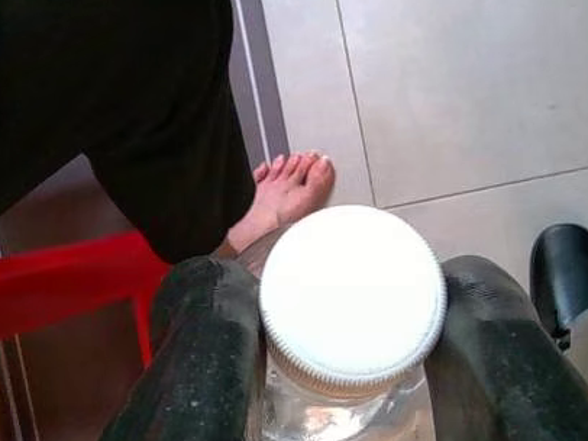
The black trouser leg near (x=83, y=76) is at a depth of 25.2 cm.
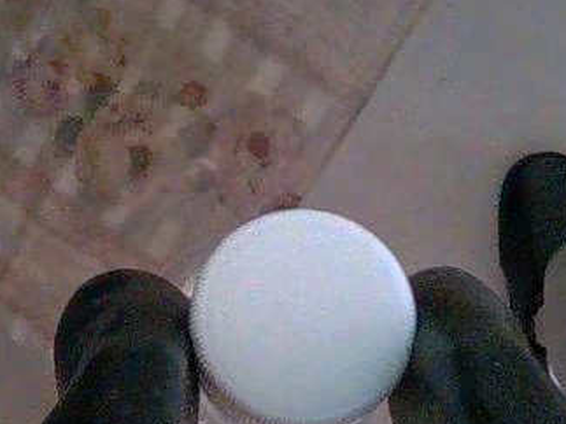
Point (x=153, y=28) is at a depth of 64.4 cm.
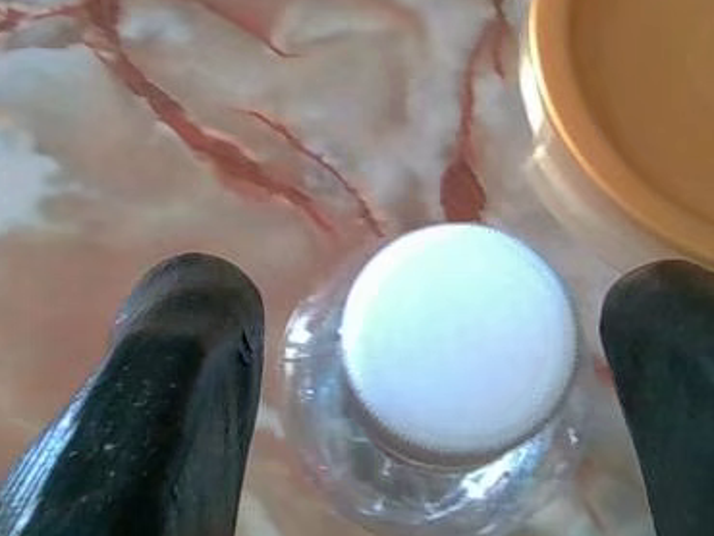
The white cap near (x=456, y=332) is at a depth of 8.7 cm.
